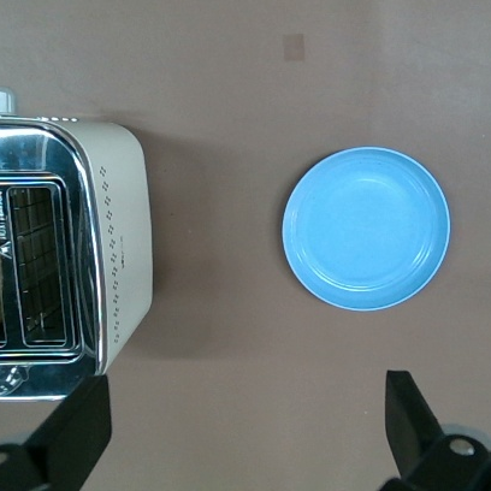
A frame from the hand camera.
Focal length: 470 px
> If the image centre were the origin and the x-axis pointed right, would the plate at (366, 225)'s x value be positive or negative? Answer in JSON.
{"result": "positive"}
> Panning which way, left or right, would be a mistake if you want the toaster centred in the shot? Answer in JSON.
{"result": "right"}
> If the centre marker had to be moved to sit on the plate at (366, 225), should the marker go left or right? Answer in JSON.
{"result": "right"}
